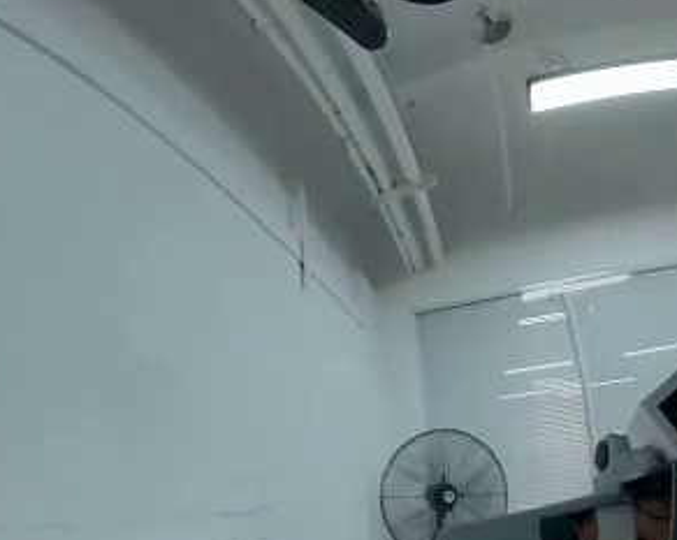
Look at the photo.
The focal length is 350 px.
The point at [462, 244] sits 2.82 metres from the camera.
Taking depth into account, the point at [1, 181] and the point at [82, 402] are 0.47 metres apart.
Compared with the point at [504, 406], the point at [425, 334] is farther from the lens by 0.42 metres.
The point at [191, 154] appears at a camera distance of 1.13 metres.
